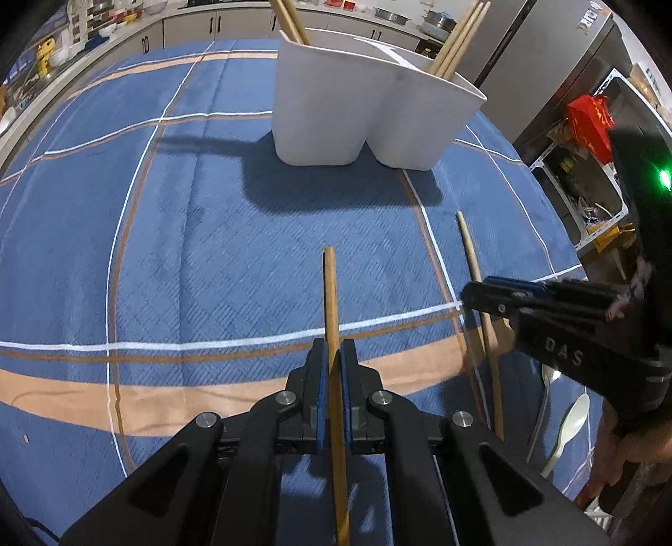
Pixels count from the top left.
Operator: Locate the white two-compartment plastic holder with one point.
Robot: x=370, y=109
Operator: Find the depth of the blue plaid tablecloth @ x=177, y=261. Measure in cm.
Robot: 12.6
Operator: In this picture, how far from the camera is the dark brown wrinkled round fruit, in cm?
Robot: can't see any dark brown wrinkled round fruit
